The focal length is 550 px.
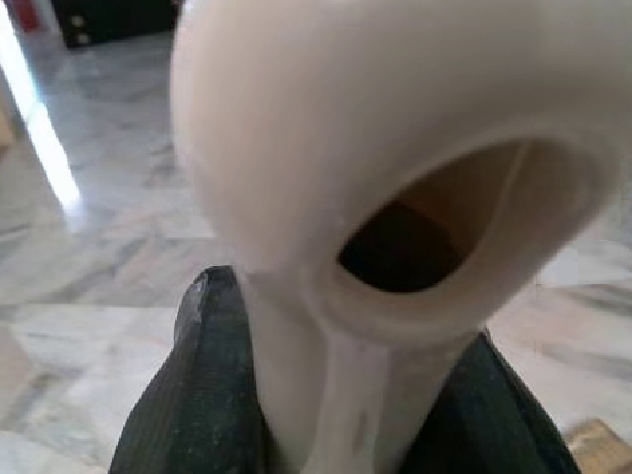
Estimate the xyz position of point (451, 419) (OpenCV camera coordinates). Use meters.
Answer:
(0.015, 0.021, 0.062)

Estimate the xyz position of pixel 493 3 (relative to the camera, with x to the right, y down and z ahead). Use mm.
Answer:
(15, -20, 48)

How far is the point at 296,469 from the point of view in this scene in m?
0.07

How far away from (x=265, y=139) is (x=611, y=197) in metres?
0.04

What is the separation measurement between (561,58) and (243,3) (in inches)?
1.13

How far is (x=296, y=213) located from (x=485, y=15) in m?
0.02

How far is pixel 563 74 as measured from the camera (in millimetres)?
50

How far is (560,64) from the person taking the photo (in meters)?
0.05

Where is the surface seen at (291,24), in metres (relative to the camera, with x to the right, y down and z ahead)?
(-0.002, -0.018, 0.048)

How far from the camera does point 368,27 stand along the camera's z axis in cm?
4.7

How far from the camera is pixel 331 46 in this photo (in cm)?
4.7

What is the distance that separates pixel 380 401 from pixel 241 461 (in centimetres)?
1.6

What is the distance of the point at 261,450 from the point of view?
0.06 meters

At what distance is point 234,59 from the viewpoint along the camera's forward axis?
50 millimetres

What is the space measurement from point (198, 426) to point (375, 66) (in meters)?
0.04

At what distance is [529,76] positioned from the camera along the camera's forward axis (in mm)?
49

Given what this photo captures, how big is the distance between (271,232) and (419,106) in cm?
1.8

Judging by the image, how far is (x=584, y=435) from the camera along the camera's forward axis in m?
0.92
